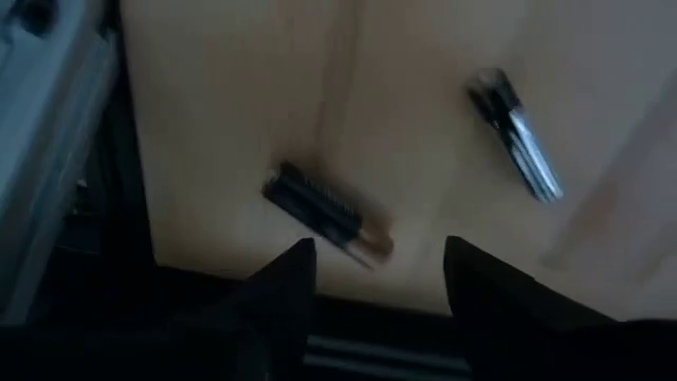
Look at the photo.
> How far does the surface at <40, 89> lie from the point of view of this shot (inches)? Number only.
3.0
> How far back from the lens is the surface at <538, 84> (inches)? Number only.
3.6
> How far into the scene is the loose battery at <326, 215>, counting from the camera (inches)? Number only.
4.6
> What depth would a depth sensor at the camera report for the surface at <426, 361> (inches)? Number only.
5.3
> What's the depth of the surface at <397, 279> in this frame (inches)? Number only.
5.4
